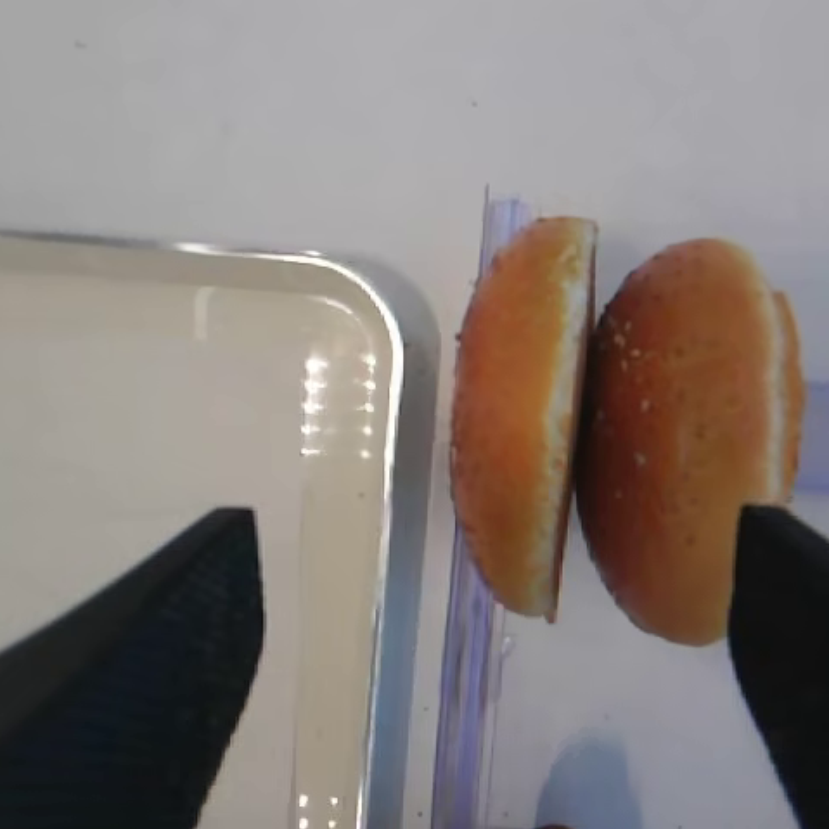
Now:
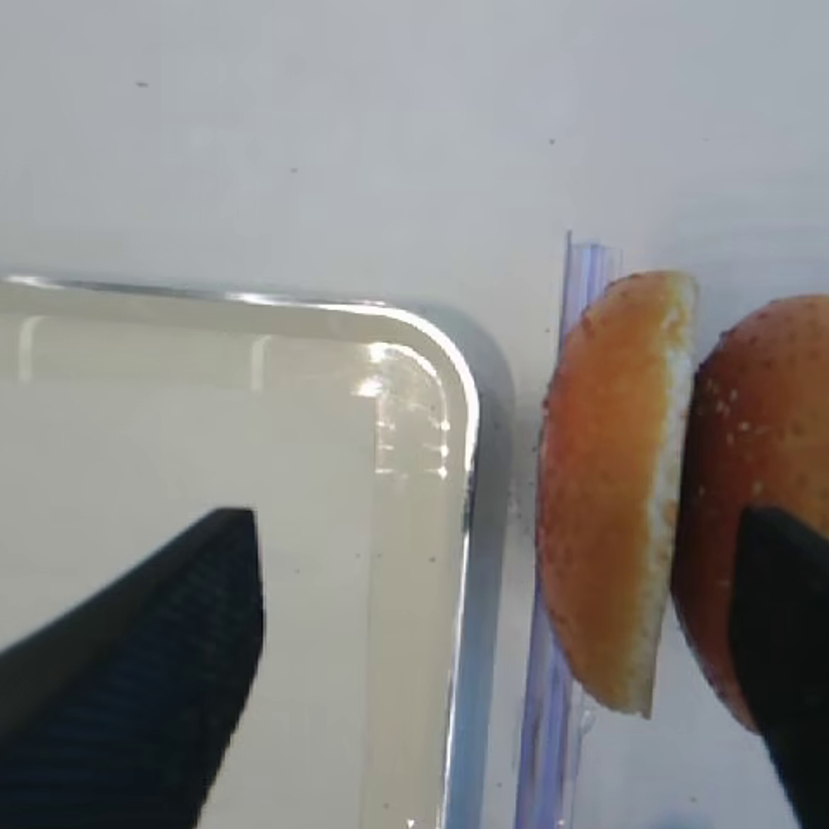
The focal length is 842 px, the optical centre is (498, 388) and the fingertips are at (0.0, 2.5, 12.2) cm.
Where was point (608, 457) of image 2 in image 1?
[510, 376]
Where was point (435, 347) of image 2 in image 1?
[363, 295]
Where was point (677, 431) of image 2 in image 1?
[572, 352]
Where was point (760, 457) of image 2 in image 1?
[648, 378]
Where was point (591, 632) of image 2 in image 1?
[496, 538]
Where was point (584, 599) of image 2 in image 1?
[489, 507]
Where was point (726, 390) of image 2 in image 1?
[622, 323]
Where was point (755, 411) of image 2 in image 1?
[645, 338]
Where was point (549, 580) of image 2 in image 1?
[459, 494]
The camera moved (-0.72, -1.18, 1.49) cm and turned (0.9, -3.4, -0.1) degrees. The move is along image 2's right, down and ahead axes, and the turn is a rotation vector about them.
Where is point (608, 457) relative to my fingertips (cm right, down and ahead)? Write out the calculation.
Match in image 1: (510, 376)
Lens distortion: small
Corrected for the turn = (510, 376) rotated by (-0.9, 3.4, 0.1) degrees = (560, 389)
Shift in y = 389 - 457 = -68 px
Pixels from centre = 389 - 388 = 1 px
Depth = (focal length · move down - pixels from centre · move ahead) / shift = (842 · (-1.18) - 1 · 1.49) / (-68) = (-993.56 - 1.49) / (-68) = -995.05 / (-68) = 14.6 cm
Right of the camera = (x - centre x) · depth / focal length = (608 - 498) · 14.6 / 842 = 1.9 cm
Down from the camera = (y - centre y) · depth / focal length = (457 - 388) · 14.6 / 842 = 1.2 cm
From the fingertips = (right, down, depth) - fingertips = (1.9, 1.2, 14.6) - (0.0, 2.5, 12.2) = (1.9, -1.3, 2.4) cm
Between the fingers? no
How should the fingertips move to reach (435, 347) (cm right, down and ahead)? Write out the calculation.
Match in image 1: (363, 295)
Lens distortion: small
Corrected for the turn = (363, 295) rotated by (-0.9, 3.4, 0.1) degrees = (414, 309)
Shift in y = 309 - 347 = -38 px
Pixels from centre = 309 - 388 = -79 px
Depth = (focal length · move down - pixels from centre · move ahead) / shift = (842 · (-1.18) - (-79) · 1.49) / (-38) = (-993.56 - (-117.71)) / (-38) = -875.85 / (-38) = 23.0 cm
Right of the camera = (x - centre x) · depth / focal length = (435 - 498) · 23.0 / 842 = -1.7 cm
Down from the camera = (y - centre y) · depth / focal length = (347 - 388) · 23.0 / 842 = -1.1 cm
From the fingertips = (right, down, depth) - fingertips = (-1.7, -1.1, 23.0) - (0.0, 2.5, 12.2) = (-1.7, -3.6, 10.8) cm
Between the fingers? no
